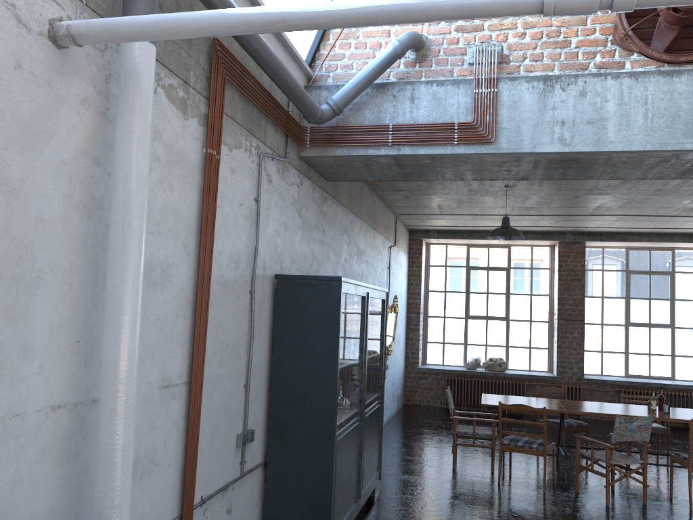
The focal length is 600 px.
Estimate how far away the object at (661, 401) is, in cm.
778.8
